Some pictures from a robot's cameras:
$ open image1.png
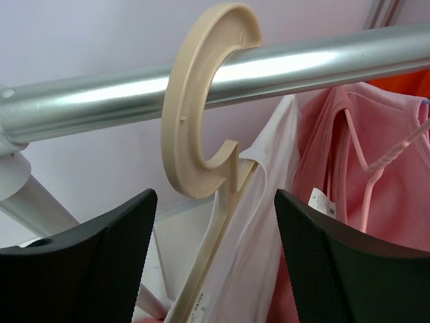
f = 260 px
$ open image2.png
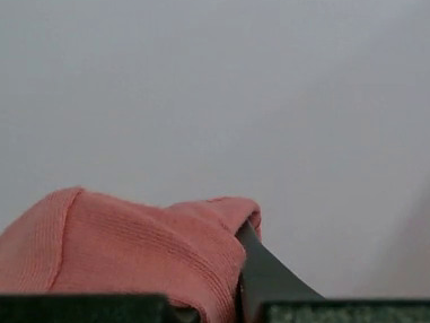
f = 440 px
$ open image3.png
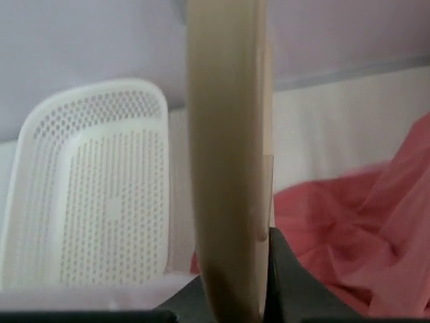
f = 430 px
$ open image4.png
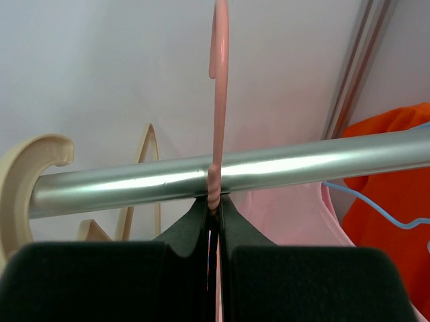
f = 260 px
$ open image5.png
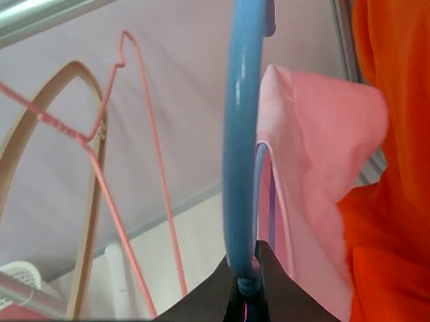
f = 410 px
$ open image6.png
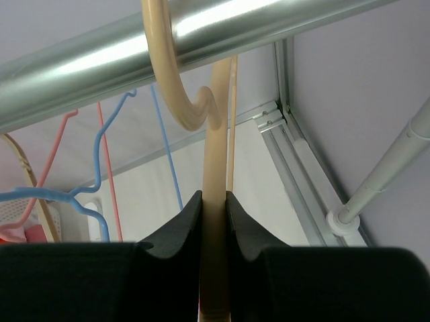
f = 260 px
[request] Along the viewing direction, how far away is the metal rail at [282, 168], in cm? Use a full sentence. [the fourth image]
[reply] The camera sees the metal rail at [282, 168] at a depth of 12.1 centimeters.
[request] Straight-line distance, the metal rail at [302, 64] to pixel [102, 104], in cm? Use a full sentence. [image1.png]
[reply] The real-world distance between the metal rail at [302, 64] and pixel [102, 104] is approximately 7.4 centimeters.
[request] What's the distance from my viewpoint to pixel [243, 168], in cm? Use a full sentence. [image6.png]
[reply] Relative to the camera, pixel [243, 168] sits at a depth of 59.4 centimeters.
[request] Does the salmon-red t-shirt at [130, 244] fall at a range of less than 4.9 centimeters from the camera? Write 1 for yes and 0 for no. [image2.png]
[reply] 0
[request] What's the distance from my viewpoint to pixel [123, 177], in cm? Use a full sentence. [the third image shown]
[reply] Pixel [123, 177] sits 70.2 centimeters from the camera.
